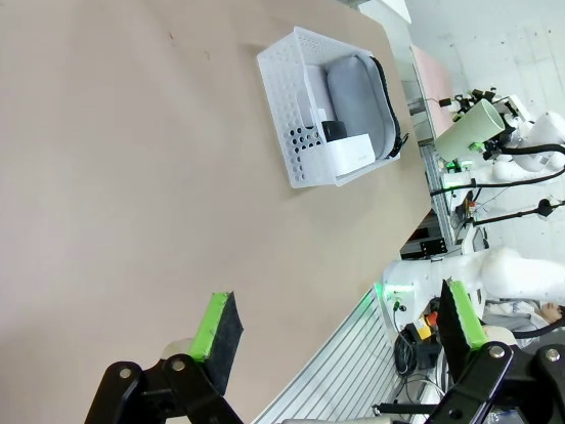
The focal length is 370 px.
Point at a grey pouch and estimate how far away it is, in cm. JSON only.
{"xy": [353, 101], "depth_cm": 63.2}
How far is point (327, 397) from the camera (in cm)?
71.1
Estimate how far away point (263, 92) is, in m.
0.487
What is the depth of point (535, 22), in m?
2.290
